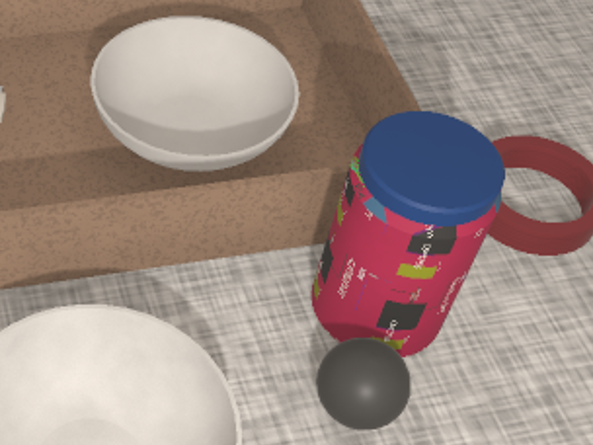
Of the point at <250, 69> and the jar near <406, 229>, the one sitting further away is the point at <250, 69>.
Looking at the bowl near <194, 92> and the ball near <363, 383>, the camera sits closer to the ball.
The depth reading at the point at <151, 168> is 81 centimeters.
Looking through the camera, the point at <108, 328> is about 66 centimeters away.
